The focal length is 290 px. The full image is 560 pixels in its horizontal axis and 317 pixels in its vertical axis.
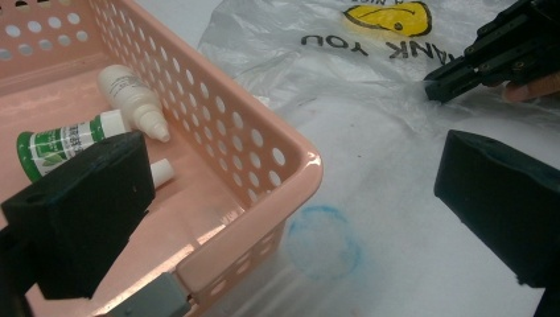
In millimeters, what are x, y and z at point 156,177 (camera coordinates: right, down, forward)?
(-78, 12, 180)

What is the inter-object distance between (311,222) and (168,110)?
0.437 feet

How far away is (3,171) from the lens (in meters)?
0.190

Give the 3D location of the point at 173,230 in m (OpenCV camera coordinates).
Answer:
(-0.065, 0.043, 0.174)

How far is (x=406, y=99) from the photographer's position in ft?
0.898

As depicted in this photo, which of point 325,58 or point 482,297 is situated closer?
point 482,297

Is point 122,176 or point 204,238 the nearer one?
point 122,176

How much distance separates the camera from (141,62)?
0.696ft

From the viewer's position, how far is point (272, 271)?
16.5cm

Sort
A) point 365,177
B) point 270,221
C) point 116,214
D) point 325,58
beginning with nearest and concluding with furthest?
1. point 116,214
2. point 270,221
3. point 365,177
4. point 325,58

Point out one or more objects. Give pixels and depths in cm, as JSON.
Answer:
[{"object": "small green-and-white bottle", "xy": [62, 141], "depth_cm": 16.1}]

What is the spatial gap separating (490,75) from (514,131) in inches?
2.29

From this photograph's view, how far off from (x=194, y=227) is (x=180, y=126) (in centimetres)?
7.8

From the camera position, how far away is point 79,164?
2.50 inches

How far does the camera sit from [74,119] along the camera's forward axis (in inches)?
8.87

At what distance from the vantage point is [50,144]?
0.160 metres

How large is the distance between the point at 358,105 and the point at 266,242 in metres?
0.171

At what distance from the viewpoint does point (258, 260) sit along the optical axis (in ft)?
0.511
